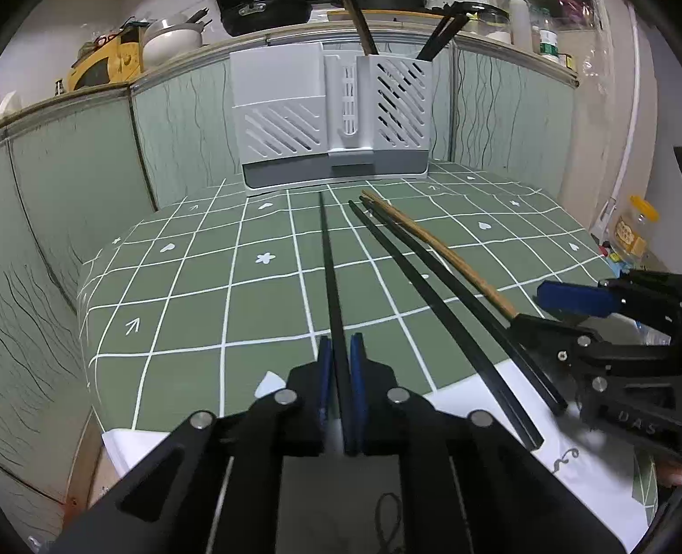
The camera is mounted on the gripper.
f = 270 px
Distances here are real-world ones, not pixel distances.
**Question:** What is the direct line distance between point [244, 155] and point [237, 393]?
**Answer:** 25.8 centimetres

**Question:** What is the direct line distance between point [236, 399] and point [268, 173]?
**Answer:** 25.8 centimetres

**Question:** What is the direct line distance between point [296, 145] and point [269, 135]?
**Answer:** 3.3 centimetres

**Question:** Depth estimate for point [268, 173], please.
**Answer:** 29.1 centimetres

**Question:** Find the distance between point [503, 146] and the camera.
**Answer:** 57.4 centimetres

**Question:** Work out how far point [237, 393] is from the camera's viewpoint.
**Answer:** 10.9 centimetres

